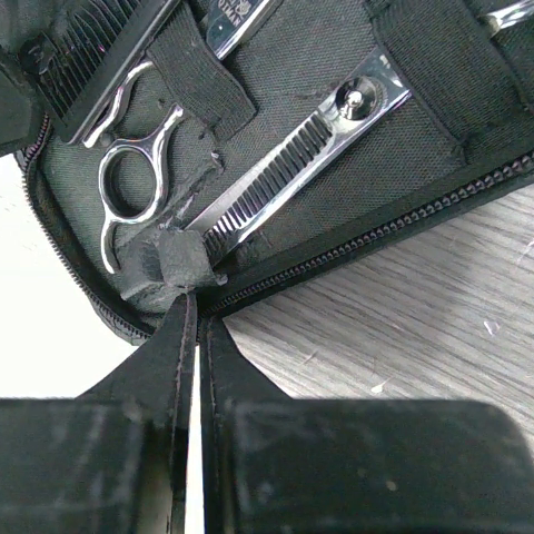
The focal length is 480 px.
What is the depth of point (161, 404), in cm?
7.7
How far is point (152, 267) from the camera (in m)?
0.152
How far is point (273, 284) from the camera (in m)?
0.133
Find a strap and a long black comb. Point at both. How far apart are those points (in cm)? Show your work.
Strap: pixel (208, 91), depth ≈ 12.5 cm
Long black comb: pixel (77, 61), depth ≈ 14.1 cm
Difference across the image ≈ 4.1 cm
Depth difference = 14.1 - 12.5 = 1.6 cm
Distance = sqrt(difference across the image^2 + depth difference^2) = sqrt(4.1^2 + 1.6^2) = 4.4 cm
